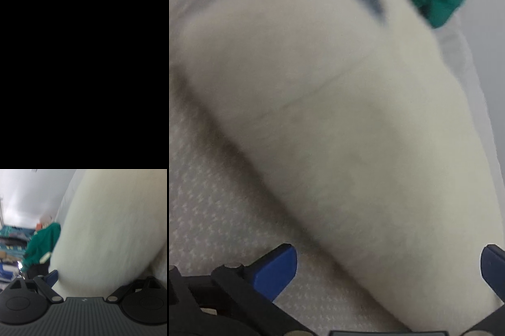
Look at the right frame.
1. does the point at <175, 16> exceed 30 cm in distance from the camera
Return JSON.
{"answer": false}
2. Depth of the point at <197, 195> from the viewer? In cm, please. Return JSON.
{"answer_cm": 14}
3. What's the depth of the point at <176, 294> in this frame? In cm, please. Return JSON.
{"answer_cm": 8}
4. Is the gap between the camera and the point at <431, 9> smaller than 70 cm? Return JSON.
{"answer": true}
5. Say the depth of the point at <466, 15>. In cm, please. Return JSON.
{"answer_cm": 136}
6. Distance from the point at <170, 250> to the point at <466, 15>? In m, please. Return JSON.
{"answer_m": 1.67}
